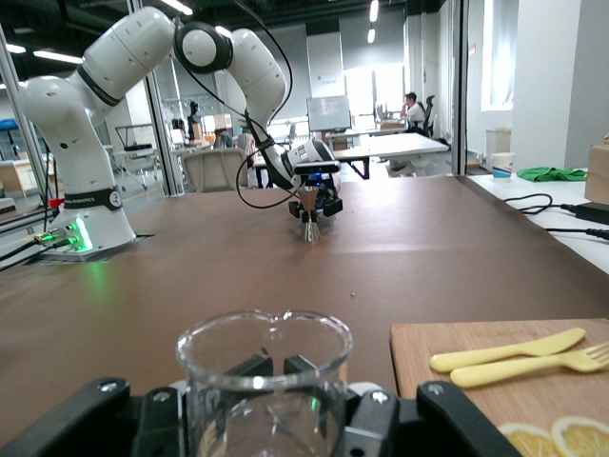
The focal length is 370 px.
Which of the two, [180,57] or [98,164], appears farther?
[98,164]

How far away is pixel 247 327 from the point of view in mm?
157

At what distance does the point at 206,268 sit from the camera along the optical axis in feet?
2.36

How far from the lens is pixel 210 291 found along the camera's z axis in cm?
62.1

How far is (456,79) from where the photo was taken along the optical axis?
4.185 ft

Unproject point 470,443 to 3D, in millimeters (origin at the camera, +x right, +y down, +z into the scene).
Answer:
(38, 49, 84)

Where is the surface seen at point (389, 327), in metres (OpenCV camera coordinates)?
(0.105, 0.123, 0.467)

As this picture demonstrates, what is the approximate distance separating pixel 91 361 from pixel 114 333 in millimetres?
61

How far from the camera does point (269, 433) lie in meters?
0.11

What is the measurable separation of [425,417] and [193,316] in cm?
49.0

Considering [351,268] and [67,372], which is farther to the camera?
[351,268]

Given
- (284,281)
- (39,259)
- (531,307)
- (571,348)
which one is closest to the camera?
(571,348)

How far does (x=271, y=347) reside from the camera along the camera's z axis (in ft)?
0.52

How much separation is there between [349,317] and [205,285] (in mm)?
283

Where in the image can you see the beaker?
[264,381]

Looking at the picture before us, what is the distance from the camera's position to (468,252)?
0.67m

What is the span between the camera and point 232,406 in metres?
0.11

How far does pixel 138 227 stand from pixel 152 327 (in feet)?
2.16
